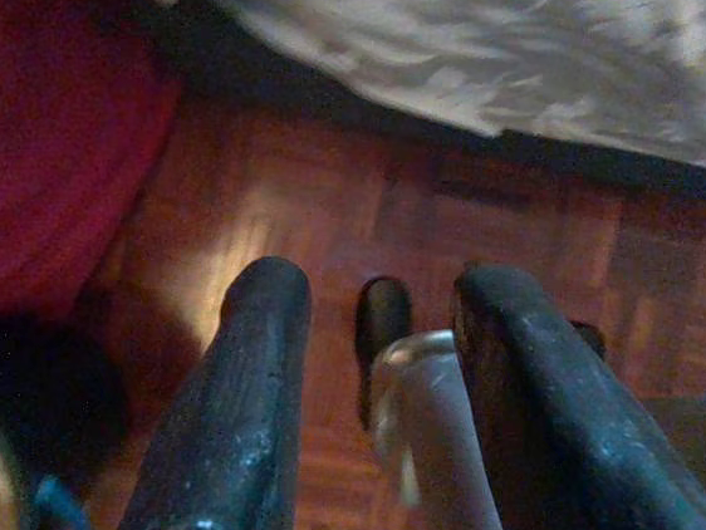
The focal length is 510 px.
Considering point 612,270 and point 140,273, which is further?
point 612,270

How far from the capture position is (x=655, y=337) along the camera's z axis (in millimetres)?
689

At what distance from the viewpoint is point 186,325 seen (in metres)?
0.634

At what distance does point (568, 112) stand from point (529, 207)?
25.2 cm

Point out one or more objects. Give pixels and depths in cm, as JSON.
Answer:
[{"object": "parquet floor", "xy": [315, 196], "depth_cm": 64.4}]

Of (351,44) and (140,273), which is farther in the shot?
(140,273)

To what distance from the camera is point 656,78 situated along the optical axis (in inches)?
13.61

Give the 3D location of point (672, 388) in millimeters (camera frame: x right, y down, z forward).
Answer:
(437, 170, 691)

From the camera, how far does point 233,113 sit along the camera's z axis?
624 millimetres

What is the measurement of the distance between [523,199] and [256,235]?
0.351 metres

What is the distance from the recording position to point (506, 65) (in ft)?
1.216

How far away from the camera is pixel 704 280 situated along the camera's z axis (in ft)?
2.261

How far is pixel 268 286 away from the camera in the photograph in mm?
85

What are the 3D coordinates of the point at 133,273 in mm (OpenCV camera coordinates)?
(-277, 11, 626)

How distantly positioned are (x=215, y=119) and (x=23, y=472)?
43.2 centimetres

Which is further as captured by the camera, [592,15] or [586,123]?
[586,123]

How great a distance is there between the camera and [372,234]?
655 mm

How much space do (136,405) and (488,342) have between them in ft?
2.118
